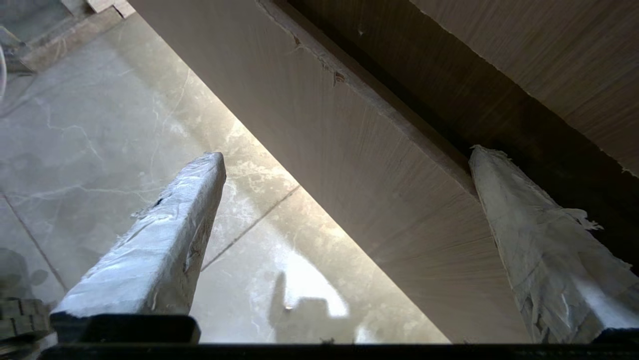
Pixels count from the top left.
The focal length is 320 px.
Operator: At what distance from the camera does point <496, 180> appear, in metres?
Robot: Roughly 0.102 metres from the viewpoint.
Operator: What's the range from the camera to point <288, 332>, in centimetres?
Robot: It's roughly 46.6 centimetres from the lens.
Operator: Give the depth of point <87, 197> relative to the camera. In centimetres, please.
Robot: 55.4 centimetres.
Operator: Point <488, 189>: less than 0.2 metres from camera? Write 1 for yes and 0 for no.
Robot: 1
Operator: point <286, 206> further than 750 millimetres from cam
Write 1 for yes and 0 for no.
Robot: 0
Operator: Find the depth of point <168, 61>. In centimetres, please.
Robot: About 64.5 centimetres from the camera.
